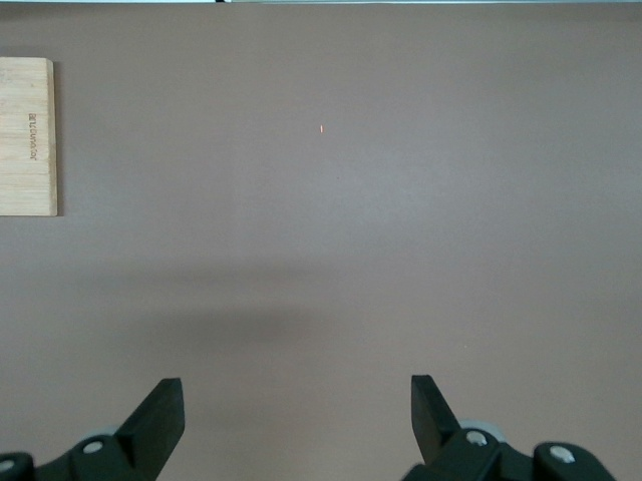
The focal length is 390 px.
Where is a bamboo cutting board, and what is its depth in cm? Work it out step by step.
Position in the image: (27, 129)
Endpoints: (28, 58), (28, 214)
Size in pixels = 214 − 58 = 156 px
Physical size ≈ 23.6 cm
Depth = focal length × physical size / size in pixels = 390 × 23.6 / 156 = 59.0 cm
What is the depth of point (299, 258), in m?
0.616
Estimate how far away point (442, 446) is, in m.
0.111
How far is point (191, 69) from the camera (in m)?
0.596
